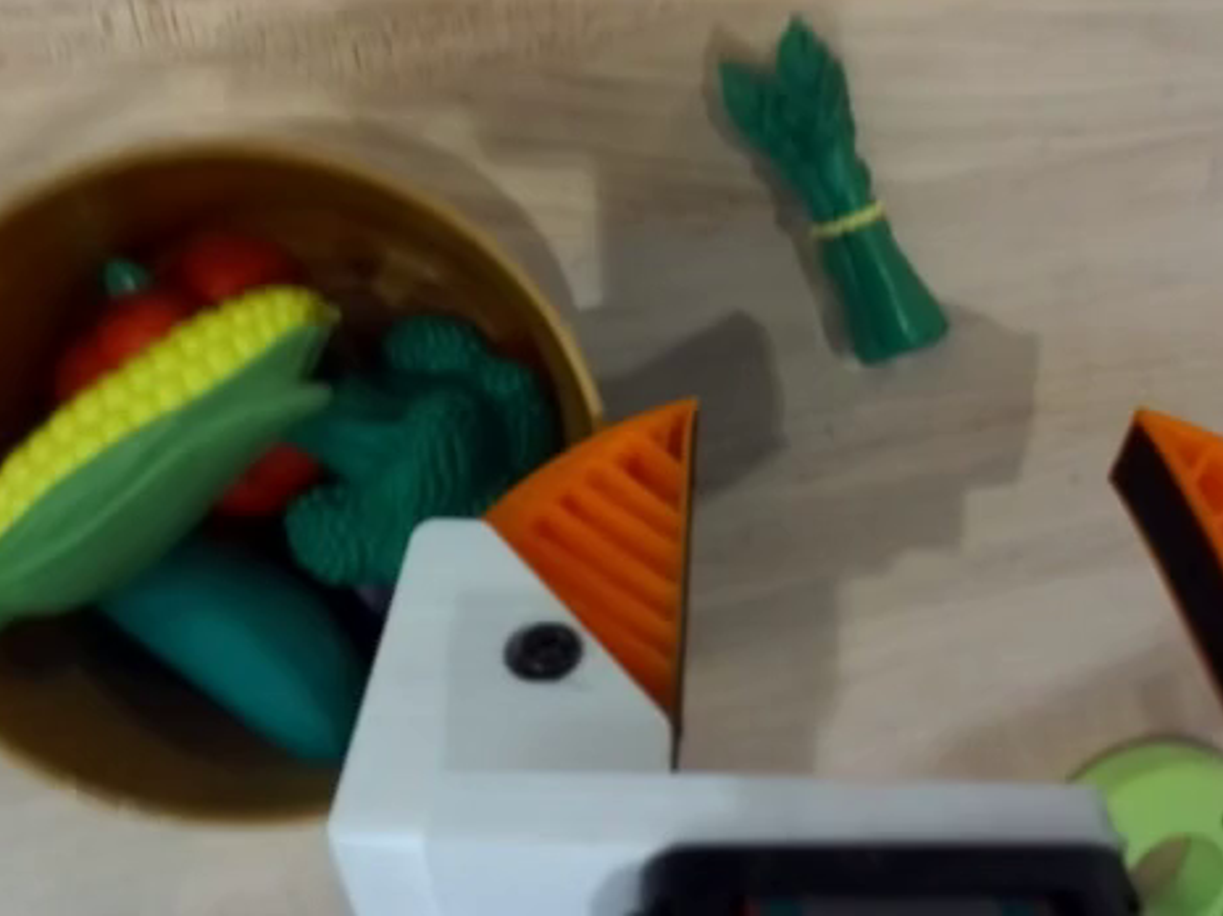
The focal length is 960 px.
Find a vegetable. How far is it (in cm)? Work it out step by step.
Position in the image: (832, 198)
Opposite edges: (772, 62), (893, 356)
Apparent size = √((893 - 772)² + (356 - 62)²) = 318 px
Real size ≈ 8.7 cm
Distance from the camera = focal length · real size / apparent size = 960 · 8.7 / 318 = 26.3 cm
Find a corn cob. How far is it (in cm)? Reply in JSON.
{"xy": [135, 461], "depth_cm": 17.2}
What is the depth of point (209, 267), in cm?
21.1
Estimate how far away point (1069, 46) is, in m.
0.283
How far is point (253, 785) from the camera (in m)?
0.201
